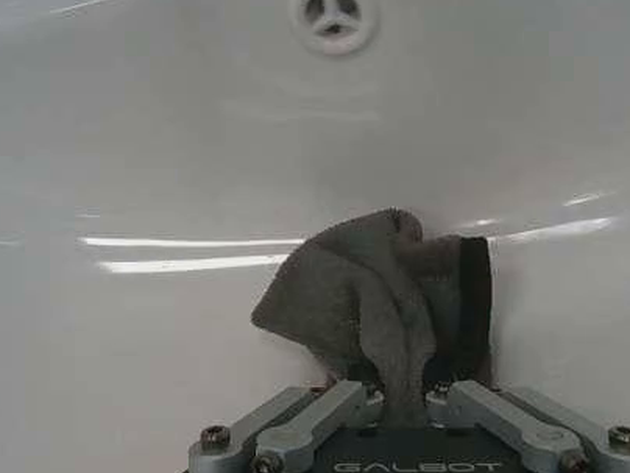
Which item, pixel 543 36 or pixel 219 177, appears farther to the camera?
pixel 219 177

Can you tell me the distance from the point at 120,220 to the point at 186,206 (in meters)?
0.032

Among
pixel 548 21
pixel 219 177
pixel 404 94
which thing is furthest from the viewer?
pixel 219 177

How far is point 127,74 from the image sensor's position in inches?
8.81

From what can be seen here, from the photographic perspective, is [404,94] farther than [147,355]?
No

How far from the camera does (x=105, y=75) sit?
0.226 m

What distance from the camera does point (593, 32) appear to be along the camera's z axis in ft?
0.580

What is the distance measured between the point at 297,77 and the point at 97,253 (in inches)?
4.92

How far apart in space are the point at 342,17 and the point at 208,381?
0.148 m

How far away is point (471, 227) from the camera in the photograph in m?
0.225

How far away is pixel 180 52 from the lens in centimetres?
21.3

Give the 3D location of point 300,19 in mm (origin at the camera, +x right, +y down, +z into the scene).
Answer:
(-5, -70, 196)

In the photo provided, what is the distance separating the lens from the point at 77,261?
0.273 metres

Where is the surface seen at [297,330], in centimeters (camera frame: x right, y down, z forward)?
(-0.6, 3.1, 20.5)

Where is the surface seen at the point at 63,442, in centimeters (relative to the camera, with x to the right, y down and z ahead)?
(-10.2, 8.4, 25.7)

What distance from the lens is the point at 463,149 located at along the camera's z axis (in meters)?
0.211

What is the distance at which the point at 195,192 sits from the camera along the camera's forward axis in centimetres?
25.1

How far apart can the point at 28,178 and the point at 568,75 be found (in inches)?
8.26

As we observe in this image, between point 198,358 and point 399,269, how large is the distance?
4.06 inches

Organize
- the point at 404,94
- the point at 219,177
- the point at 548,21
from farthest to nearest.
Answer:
1. the point at 219,177
2. the point at 404,94
3. the point at 548,21

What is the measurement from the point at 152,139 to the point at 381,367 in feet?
0.420

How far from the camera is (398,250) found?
7.75 inches

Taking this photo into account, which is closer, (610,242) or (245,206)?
(610,242)
